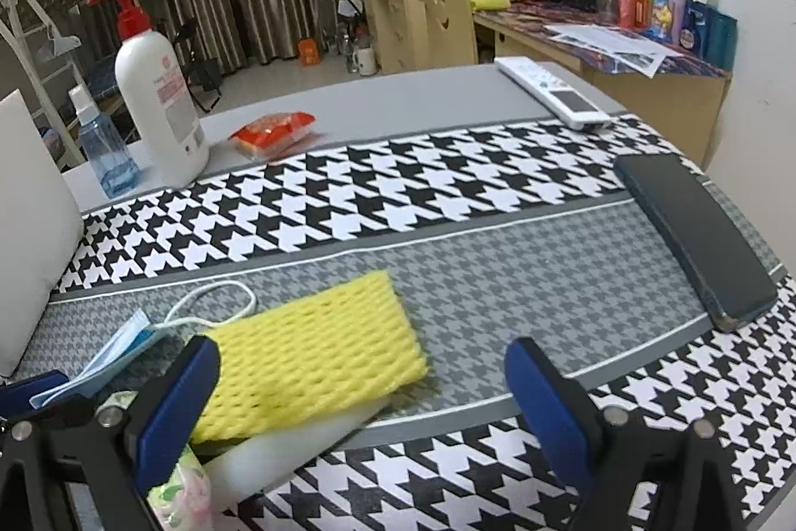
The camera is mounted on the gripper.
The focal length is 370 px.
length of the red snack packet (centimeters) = 6.9
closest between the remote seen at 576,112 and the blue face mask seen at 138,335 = blue face mask
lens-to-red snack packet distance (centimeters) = 29.9
